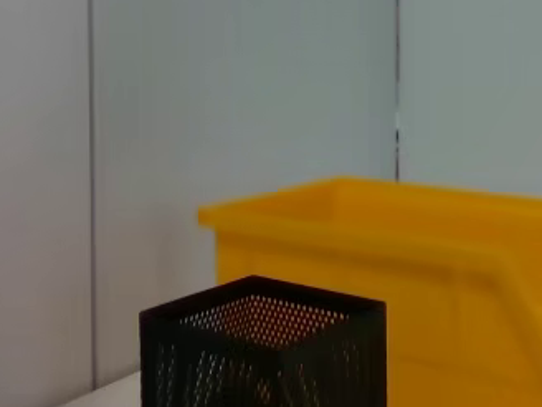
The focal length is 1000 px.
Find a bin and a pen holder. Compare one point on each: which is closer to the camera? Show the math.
Bin: pixel (476, 326), depth: about 46.0 cm
Pen holder: pixel (263, 376), depth: about 36.2 cm
Depths: 36.2 < 46.0
Closer: pen holder
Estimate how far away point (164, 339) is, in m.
0.39
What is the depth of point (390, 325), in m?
0.49
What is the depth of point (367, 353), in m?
0.40
